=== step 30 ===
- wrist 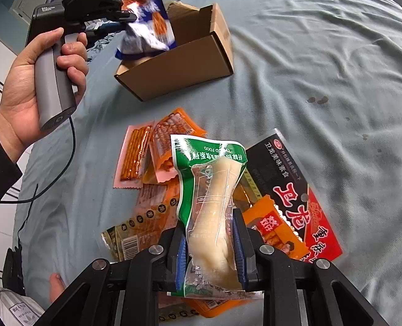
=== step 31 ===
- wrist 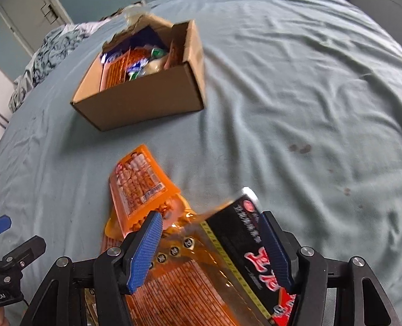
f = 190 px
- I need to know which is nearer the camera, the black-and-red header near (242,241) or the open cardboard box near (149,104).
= black-and-red header
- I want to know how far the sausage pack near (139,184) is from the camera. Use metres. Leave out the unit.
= 0.182
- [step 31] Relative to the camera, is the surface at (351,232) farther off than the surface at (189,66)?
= No
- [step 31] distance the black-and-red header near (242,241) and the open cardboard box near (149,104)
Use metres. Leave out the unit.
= 0.187
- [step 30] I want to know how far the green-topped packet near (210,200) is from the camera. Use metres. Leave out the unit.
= 0.102
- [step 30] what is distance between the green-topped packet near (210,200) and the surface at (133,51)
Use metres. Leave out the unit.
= 0.267
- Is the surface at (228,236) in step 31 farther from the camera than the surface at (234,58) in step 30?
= No
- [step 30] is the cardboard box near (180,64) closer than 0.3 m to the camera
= Yes
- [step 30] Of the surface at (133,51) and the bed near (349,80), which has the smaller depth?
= bed near (349,80)
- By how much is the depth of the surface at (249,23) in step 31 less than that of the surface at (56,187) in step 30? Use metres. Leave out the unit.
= 0.064
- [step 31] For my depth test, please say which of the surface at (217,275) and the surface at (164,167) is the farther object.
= surface at (164,167)
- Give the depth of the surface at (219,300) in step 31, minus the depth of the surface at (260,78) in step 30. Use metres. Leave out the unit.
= -0.104
